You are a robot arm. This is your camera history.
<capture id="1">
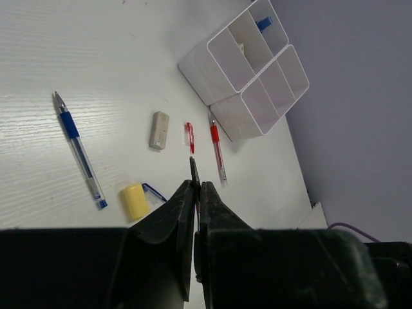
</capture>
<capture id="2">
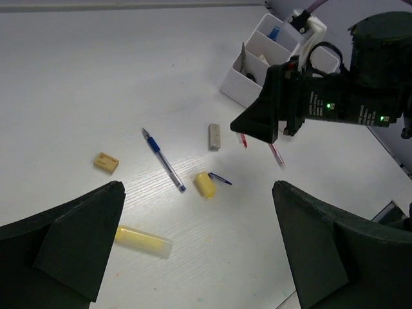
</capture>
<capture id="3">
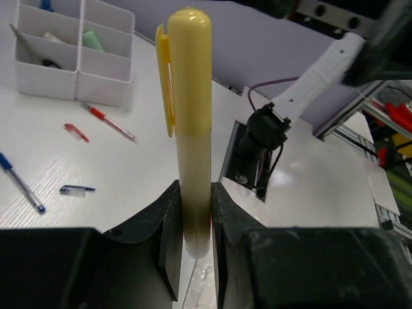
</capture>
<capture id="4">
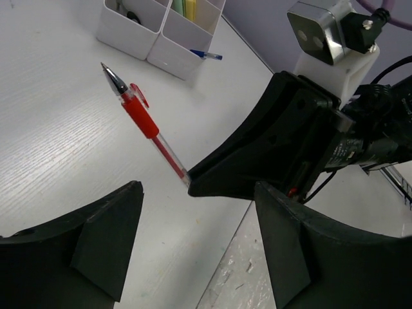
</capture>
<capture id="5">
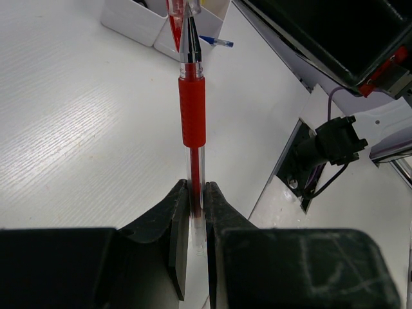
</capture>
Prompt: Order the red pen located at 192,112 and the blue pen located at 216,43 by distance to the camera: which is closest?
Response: red pen

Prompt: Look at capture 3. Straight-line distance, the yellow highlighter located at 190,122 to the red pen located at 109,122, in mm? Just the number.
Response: 456

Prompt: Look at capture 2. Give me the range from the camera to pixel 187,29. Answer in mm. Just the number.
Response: 635

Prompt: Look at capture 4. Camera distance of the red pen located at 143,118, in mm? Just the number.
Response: 154

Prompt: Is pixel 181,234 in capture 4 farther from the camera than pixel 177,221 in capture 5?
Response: yes

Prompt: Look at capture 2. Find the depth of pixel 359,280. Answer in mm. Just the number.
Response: 67

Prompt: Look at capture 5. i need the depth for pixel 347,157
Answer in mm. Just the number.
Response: 461

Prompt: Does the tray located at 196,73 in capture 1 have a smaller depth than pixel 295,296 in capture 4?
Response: no

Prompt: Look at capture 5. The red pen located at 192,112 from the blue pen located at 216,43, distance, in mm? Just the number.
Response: 381

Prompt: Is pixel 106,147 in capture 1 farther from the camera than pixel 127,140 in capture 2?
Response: no

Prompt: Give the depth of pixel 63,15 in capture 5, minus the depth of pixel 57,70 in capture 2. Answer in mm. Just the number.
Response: -71

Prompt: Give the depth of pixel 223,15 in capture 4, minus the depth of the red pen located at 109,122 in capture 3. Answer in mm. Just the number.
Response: 205

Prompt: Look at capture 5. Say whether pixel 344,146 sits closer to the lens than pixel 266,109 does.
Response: yes

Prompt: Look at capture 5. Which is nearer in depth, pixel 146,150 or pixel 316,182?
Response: pixel 146,150

